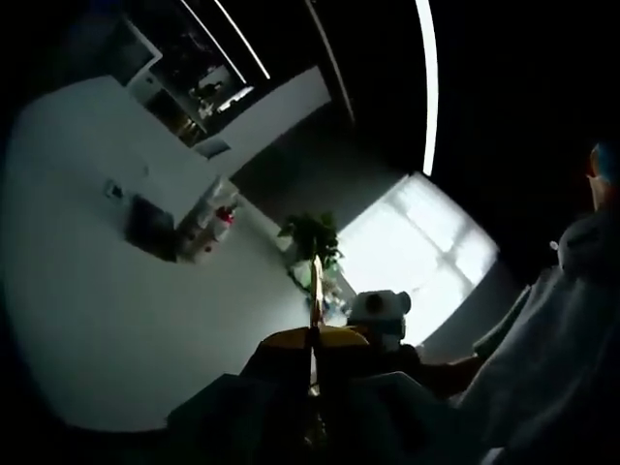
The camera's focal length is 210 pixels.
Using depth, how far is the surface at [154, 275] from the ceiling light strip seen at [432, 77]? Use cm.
Around 204.3 cm.
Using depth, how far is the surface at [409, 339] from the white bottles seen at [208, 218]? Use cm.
Around 240.5 cm.
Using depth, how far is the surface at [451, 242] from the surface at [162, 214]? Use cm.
Around 281.3 cm.
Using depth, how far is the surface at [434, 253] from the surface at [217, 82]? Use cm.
Around 591.9 cm.
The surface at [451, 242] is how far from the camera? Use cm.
Around 221.3 cm.
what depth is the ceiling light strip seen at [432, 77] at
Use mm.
Around 1128 mm.
